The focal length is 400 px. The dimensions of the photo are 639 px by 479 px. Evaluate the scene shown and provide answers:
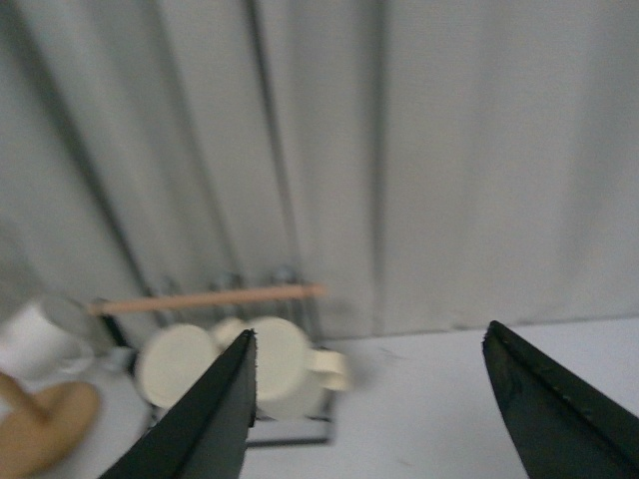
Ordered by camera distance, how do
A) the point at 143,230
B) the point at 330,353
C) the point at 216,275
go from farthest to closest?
the point at 216,275 → the point at 143,230 → the point at 330,353

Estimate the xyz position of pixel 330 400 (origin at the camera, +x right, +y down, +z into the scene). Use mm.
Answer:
(13, 188, 477)

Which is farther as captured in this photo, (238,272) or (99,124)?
(238,272)

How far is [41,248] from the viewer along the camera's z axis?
434 mm

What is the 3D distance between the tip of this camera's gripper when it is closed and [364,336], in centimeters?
46.2

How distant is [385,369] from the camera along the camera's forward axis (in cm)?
50.6

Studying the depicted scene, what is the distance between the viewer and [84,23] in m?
0.306

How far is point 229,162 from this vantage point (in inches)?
14.09

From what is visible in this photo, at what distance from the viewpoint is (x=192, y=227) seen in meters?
0.426

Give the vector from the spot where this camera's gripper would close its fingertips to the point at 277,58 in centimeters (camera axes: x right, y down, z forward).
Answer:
(-4.1, -16.7, 20.6)

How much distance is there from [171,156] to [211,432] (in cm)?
34.8

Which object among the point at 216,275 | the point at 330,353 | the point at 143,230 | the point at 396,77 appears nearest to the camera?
the point at 396,77

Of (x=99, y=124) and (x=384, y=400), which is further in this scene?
(x=384, y=400)

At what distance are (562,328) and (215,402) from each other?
569 millimetres

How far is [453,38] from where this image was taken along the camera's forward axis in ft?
0.993

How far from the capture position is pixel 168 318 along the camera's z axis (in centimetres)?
41.1

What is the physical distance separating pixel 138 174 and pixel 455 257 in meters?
0.339

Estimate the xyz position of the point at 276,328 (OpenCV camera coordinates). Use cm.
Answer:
(-3.9, 7.5, 35.3)

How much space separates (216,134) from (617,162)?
0.365 m

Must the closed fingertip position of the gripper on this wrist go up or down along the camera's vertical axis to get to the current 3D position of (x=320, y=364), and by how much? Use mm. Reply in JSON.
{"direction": "down", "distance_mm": 82}

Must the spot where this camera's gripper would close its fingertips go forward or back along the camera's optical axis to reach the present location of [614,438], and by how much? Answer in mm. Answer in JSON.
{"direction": "back", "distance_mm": 39}

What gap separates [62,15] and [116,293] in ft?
0.967

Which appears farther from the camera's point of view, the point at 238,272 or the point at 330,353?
the point at 238,272

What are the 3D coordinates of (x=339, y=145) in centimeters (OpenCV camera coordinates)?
(1.8, -8.8, 35.4)

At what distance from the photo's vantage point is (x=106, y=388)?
538 mm

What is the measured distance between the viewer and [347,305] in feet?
1.624
